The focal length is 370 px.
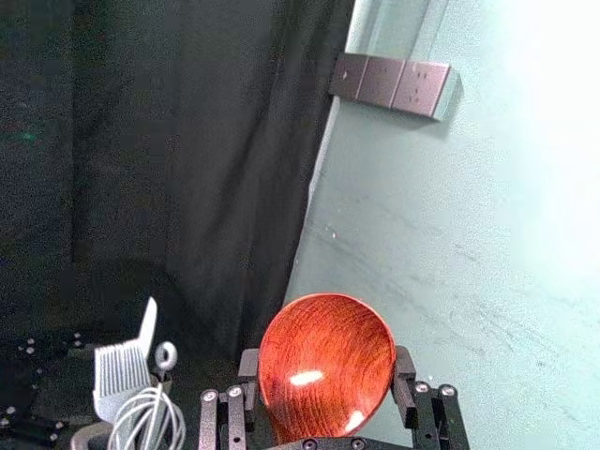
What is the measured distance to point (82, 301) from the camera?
2.246 feet

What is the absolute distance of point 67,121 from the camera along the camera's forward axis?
25.44 inches

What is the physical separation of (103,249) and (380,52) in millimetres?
718

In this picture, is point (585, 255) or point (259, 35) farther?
point (259, 35)

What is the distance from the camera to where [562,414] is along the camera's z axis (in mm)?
530

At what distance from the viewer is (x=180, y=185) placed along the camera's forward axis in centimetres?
80.6

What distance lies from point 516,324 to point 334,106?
559 mm

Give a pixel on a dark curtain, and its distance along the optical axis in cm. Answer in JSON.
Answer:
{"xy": [188, 169], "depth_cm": 79.5}

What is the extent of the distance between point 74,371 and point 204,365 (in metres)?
0.241

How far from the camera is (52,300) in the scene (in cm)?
66.9

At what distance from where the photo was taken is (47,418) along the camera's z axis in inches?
13.86

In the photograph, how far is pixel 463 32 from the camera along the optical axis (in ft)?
2.042

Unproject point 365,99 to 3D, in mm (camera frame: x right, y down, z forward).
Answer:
(131, -253, 738)

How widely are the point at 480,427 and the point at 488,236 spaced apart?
0.322 meters

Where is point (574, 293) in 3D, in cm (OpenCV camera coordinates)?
(39.0, 9.7, 52.0)

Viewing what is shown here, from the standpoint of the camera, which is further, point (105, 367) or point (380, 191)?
point (380, 191)

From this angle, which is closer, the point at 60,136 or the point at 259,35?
the point at 60,136

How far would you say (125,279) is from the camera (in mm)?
779
